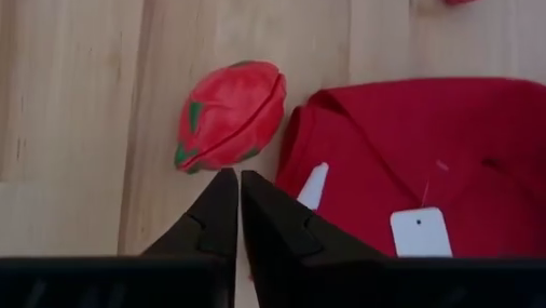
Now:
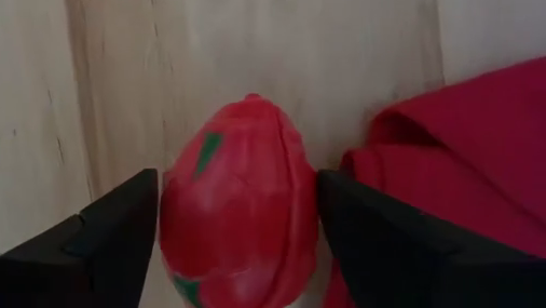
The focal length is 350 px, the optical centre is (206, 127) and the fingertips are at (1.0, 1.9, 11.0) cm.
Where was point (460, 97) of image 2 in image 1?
[360, 93]
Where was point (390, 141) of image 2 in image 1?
[321, 106]
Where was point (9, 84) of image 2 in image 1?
[95, 20]
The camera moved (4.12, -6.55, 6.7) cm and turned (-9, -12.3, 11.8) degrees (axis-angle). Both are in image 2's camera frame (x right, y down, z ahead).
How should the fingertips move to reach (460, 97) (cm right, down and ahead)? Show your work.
In image 1: (360, 93)
Lens distortion: small
With the camera's turn undone = (360, 93) rotated by (9, 12.3, -11.8) degrees = (450, -17)
Disparity in y = -17 - 97 = -114 px
Pixels from centre = -17 - 127 = -144 px
Depth = (focal length * move down - pixels from centre * move ahead) / disparity = (350 * (-6.55) - (-144) * 6.7) / (-114) = (-2292.5 - (-964.8)) / (-114) = -1327.7 / (-114) = 11.6 cm
Right of the camera = (x - centre x) * depth / focal length = (460 - 206) * 11.6 / 350 = 8.4 cm
Down from the camera = (y - centre y) * depth / focal length = (97 - 127) * 11.6 / 350 = -1.0 cm
Offset = (right, down, depth) - fingertips = (8.4, -1.0, 11.6) - (1.0, 1.9, 11.0) = (7.4, -2.9, 0.6) cm
Between the fingers? no
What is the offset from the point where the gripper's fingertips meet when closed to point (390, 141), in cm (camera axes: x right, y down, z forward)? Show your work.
In image 1: (321, 106)
Lens distortion: small
With the camera's turn undone = (321, 106) rotated by (9, 12.3, -11.8) degrees = (403, 10)
Disparity in y = 10 - 141 = -131 px
Pixels from centre = 10 - 127 = -117 px
Depth = (focal length * move down - pixels from centre * move ahead) / disparity = (350 * (-6.55) - (-117) * 6.7) / (-131) = (-2292.5 - (-783.9)) / (-131) = -1508.6 / (-131) = 11.5 cm
Right of the camera = (x - centre x) * depth / focal length = (390 - 206) * 11.5 / 350 = 6.0 cm
Down from the camera = (y - centre y) * depth / focal length = (141 - 127) * 11.5 / 350 = 0.5 cm
Offset = (right, down, depth) - fingertips = (6.0, 0.5, 11.5) - (1.0, 1.9, 11.0) = (5.0, -1.4, 0.5) cm
Between the fingers? no
